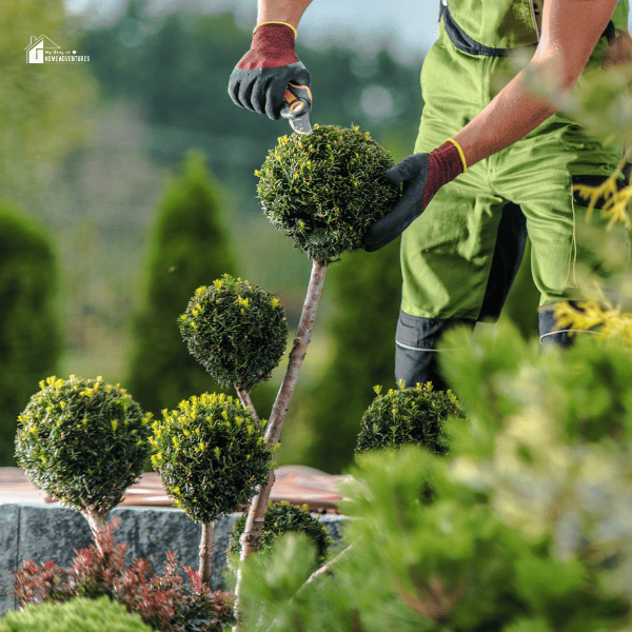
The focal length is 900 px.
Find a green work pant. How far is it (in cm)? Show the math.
Position in the image: (490, 190)
Edge pixels: (490, 57), (496, 316)
Span in pixels = √((496 - 490)² + (316 - 57)²) = 259 px
True span ≈ 52.2 cm
Distance from the camera = focal length · true span / span in pixels = 900 · 52.2 / 259 = 181.4 cm
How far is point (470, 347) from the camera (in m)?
0.933
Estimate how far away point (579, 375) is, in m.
0.912
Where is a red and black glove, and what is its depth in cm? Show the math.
Position in the image: (415, 191)
Edge pixels: (366, 250), (455, 142)
Span in pixels = √((455 - 366)² + (250 - 142)²) = 140 px
True span ≈ 24.6 cm
Distance from the camera = focal length · true span / span in pixels = 900 · 24.6 / 140 = 158.1 cm
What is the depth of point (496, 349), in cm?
92.8
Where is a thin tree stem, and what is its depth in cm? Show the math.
Position in the image: (279, 414)
Edge pixels: (235, 610), (320, 262)
Span in pixels = √((320 - 235)² + (610 - 262)²) = 358 px
True span ≈ 64.1 cm
Distance from the camera = focal length · true span / span in pixels = 900 · 64.1 / 358 = 161.1 cm
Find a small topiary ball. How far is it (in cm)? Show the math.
Position in the image: (327, 189)
Edge pixels: (263, 211), (392, 164)
Span in pixels = √((392 - 263)² + (211 - 164)²) = 137 px
True span ≈ 23.1 cm
Distance from the camera = focal length · true span / span in pixels = 900 · 23.1 / 137 = 151.8 cm
